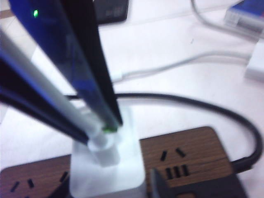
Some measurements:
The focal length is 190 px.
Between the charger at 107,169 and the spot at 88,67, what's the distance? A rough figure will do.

~45 millimeters

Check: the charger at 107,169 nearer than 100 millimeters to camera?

yes

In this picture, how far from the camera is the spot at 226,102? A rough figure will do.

~221 millimeters

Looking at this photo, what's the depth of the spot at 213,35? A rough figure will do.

~311 millimeters

